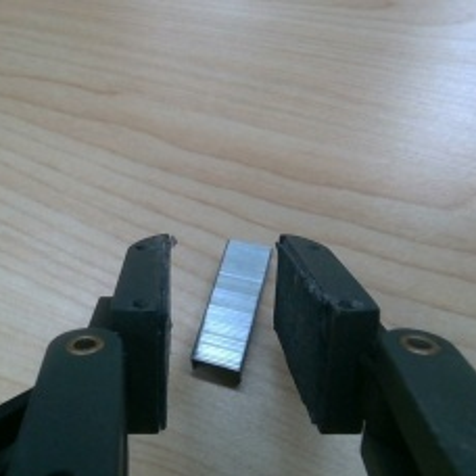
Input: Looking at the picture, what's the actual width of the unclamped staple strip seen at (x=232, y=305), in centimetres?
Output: 1.2 centimetres
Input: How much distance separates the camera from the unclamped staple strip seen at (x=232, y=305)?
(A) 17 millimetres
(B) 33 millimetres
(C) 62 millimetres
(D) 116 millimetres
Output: D
